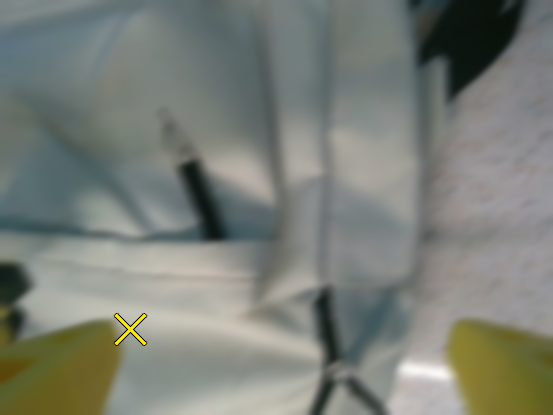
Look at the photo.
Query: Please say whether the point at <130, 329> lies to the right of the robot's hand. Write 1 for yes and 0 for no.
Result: 0
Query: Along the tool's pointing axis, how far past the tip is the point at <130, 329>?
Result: 9 cm
